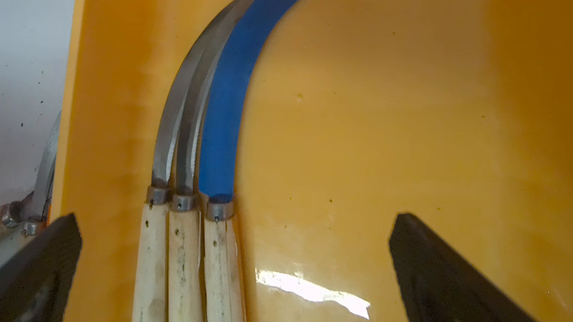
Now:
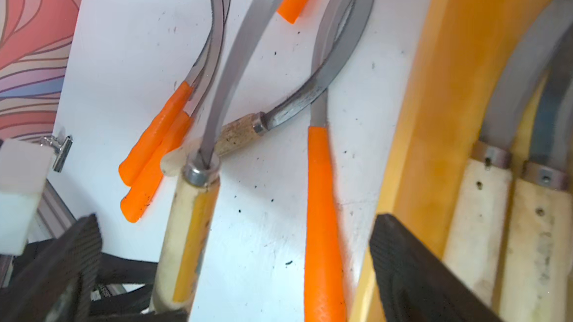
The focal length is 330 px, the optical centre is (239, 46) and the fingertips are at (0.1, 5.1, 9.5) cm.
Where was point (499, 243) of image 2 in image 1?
[164, 265]
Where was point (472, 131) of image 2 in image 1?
[149, 177]
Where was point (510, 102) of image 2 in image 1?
[164, 151]
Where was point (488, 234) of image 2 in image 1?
[154, 261]
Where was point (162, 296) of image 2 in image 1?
out of view
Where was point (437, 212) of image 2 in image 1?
[128, 254]
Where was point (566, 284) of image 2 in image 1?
[198, 279]
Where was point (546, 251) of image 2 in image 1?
[182, 261]
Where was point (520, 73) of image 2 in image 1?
[167, 128]
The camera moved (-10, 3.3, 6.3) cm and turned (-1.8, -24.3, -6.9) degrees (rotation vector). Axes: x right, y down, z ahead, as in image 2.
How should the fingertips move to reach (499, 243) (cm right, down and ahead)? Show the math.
In image 1: (164, 265)
Lens distortion: small
Corrected for the turn = (164, 265) rotated by (1.8, 24.3, 6.9) degrees = (281, 244)
Parallax in x = 281 - 499 = -218 px
Pixels from centre = 281 - 239 = 42 px
Depth = (focal length * move right - pixels from centre * move ahead) / parallax = (330 * (-10) - 42 * 6.3) / (-218) = (-3300 - 264.6) / (-218) = -3564.6 / (-218) = 16.4 cm
Right of the camera ~ 13.0 cm
Down from the camera ~ 9.2 cm
From the fingertips = (right, down, depth) - fingertips = (13.0, 9.2, 16.4) - (0.1, 5.1, 9.5) = (12.9, 4.1, 6.9) cm
Between the fingers? no
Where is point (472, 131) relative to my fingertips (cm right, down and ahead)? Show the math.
In image 1: (149, 177)
Lens distortion: small
Corrected for the turn = (149, 177) rotated by (1.8, 24.3, 6.9) degrees = (278, 158)
Parallax in x = 278 - 472 = -194 px
Pixels from centre = 278 - 239 = 39 px
Depth = (focal length * move right - pixels from centre * move ahead) / parallax = (330 * (-10) - 39 * 6.3) / (-194) = (-3300 - 245.7) / (-194) = -3545.7 / (-194) = 18.3 cm
Right of the camera ~ 13.0 cm
Down from the camera ~ 4.4 cm
From the fingertips = (right, down, depth) - fingertips = (13.0, 4.4, 18.3) - (0.1, 5.1, 9.5) = (12.9, -0.7, 8.8) cm
Between the fingers? no
